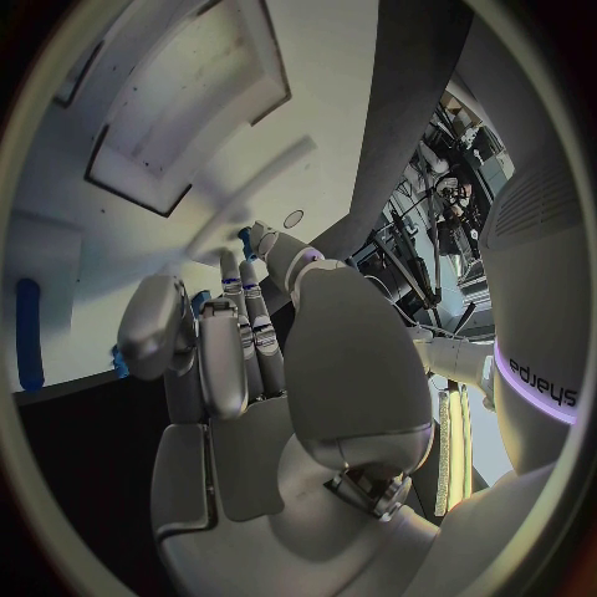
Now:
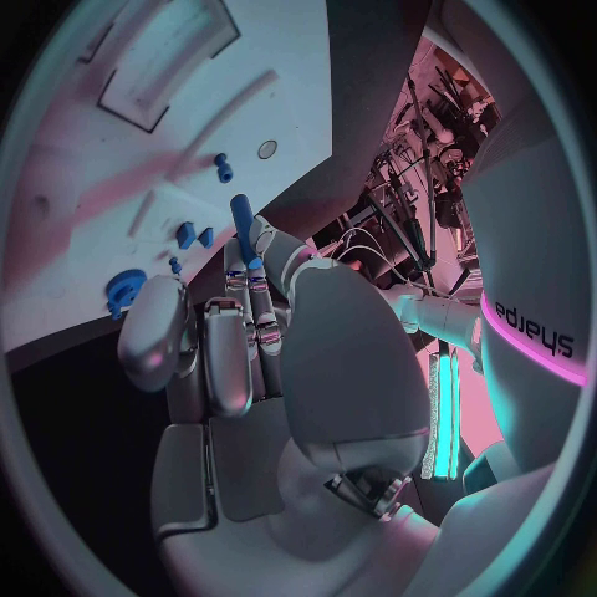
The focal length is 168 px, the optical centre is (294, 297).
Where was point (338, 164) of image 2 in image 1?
[352, 219]
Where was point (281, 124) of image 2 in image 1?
[309, 193]
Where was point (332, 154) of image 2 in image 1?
[349, 212]
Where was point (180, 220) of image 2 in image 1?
[197, 290]
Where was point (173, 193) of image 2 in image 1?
[190, 267]
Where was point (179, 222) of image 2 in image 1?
[195, 291]
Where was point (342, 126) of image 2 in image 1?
[362, 186]
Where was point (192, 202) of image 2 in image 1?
[209, 273]
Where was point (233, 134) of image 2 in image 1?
[260, 208]
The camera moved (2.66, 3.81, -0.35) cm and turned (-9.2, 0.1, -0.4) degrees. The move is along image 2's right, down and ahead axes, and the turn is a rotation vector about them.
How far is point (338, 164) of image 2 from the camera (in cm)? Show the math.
In image 1: (352, 219)
Lens distortion: too large to triangulate
Depth by eye: about 27.2 cm
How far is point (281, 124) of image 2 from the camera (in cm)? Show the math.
In image 1: (309, 193)
Lens distortion: too large to triangulate
Depth by eye: about 13.1 cm
